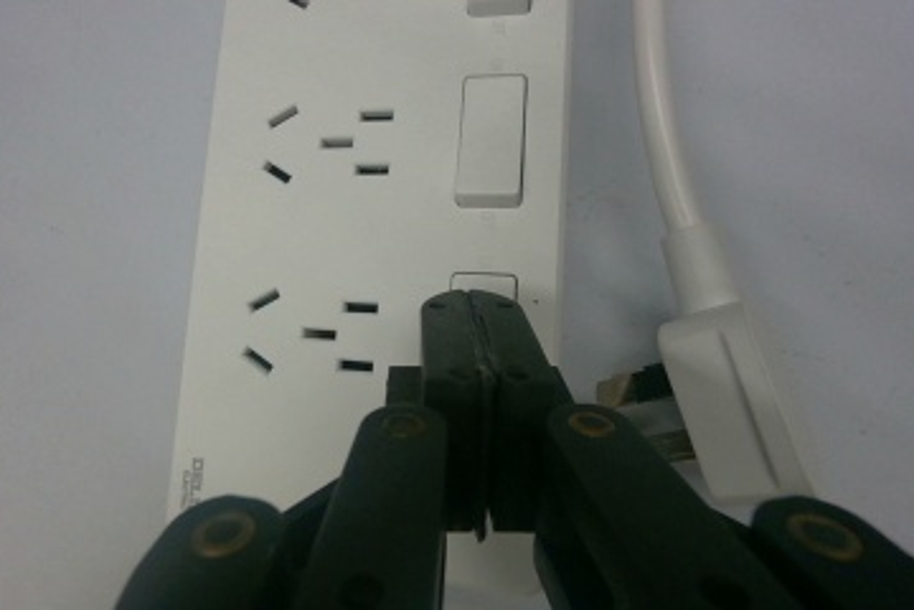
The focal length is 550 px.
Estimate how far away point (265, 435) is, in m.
0.124
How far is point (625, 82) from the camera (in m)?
0.137
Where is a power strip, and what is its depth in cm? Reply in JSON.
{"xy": [384, 196], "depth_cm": 12.3}
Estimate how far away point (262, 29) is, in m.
0.136
